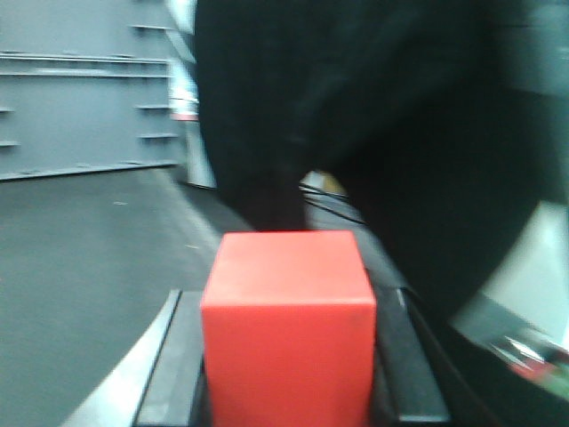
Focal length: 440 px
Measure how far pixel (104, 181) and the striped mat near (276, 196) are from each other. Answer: This photo doesn't show any striped mat.
